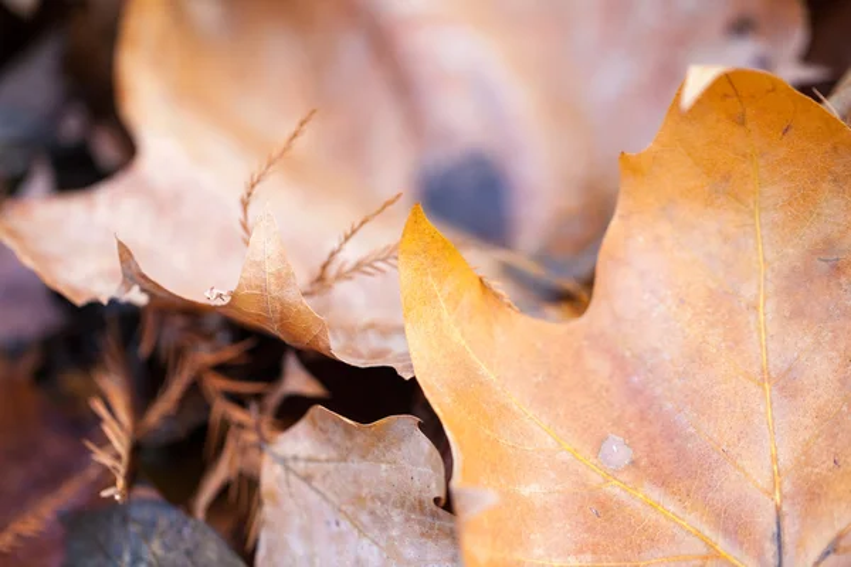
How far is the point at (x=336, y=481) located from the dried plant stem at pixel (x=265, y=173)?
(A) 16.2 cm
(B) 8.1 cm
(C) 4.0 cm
(B)
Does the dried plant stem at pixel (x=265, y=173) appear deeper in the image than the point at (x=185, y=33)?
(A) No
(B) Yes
(A)
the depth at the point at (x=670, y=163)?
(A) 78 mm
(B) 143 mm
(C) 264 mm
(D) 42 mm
(C)
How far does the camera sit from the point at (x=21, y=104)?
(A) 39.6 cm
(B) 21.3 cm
(A)
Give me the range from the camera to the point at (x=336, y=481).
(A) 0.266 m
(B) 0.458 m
(A)
